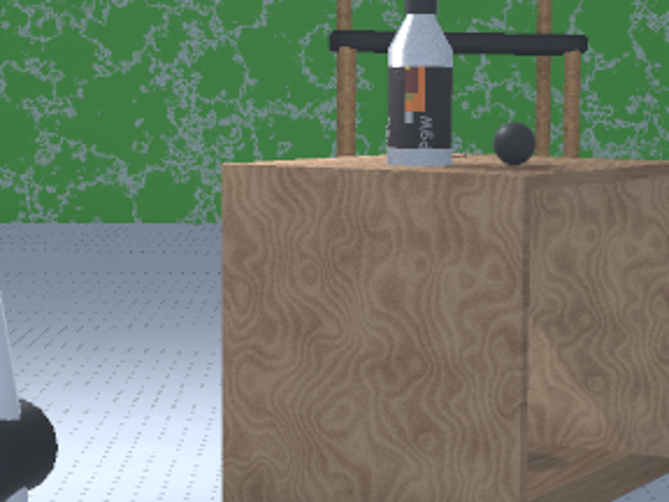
The camera is separated from the bottle at <419, 89> by 1.55 m.
In camera coordinates, the spot at pixel <101, 472> has a depth of 1.72 m.
The distance of the spot at pixel <289, 359> from the spot at pixel <644, 461> is about 0.39 m.
Checking the spot at pixel <533, 312> against the spot at pixel <314, 324>, the farther from the camera turns out to be the spot at pixel <533, 312>.
The vector from the bottle at <419, 89> to the spot at pixel <163, 354> has a length of 1.00 m.
The z-distance from the camera to the spot at pixel <644, 461> is 1.69 m.
Between the spot at pixel <163, 354> and the spot at pixel <289, 359>, the greater distance from the camera belongs to the spot at pixel <163, 354>.
